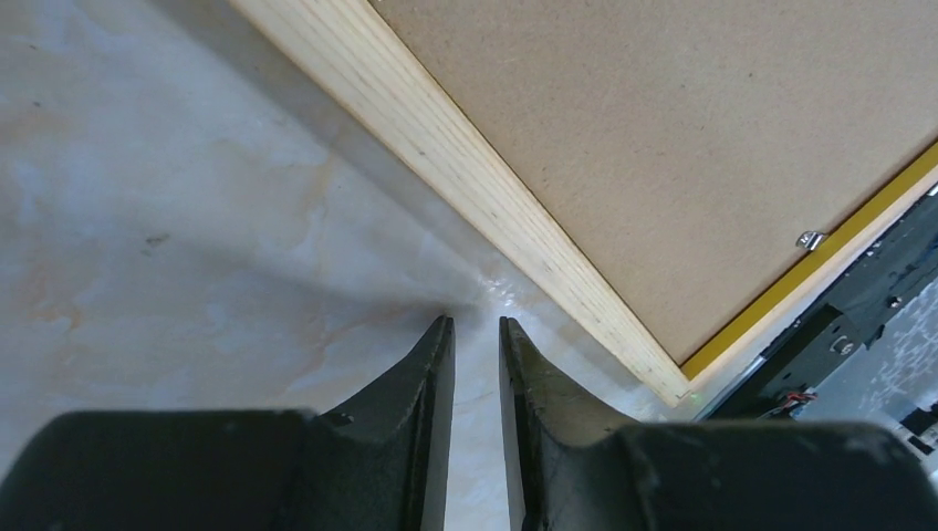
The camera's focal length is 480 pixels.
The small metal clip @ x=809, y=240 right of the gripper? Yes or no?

yes

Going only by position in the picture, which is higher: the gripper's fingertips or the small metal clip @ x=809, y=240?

the small metal clip @ x=809, y=240

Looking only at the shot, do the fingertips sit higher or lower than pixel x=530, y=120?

lower

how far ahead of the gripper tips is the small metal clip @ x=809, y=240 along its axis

61 millimetres

